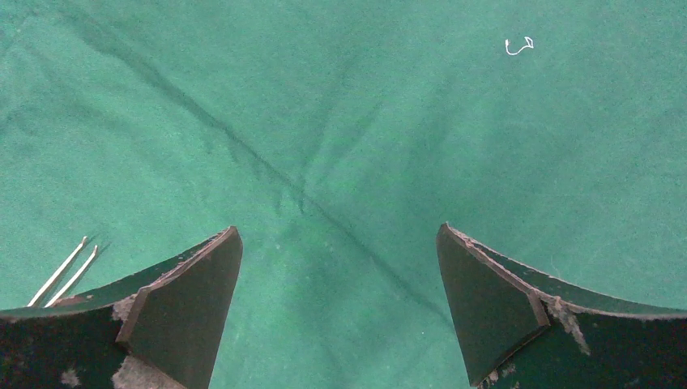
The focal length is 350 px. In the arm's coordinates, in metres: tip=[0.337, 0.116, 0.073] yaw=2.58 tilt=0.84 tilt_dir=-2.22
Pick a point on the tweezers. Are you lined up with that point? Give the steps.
Tweezers: pixel (56, 277)
Going straight down, the gripper lands at: (329, 218)
Gap right in the image ≈ -0.159 m
Gap up in the image ≈ -0.033 m
Image right, in the arm's axes = (cos(yaw), sin(yaw)) = (cos(2.58), sin(2.58)) = (-0.846, 0.533)
Image up, in the arm's axes = (-sin(yaw), cos(yaw)) = (-0.533, -0.846)
Move = gap right × image right + gap up × image up = -0.159 × (-0.846, 0.533) + (-0.033) × (-0.533, -0.846) = (0.152, -0.057) m
Target = tip + move = (0.337, 0.116) + (0.152, -0.057) = (0.489, 0.059) m
Length of the move = √(0.152² + (-0.057)²) = 0.162 m
Lined up (within 0.02 m)? 0.162 ≥ 0.02, so no
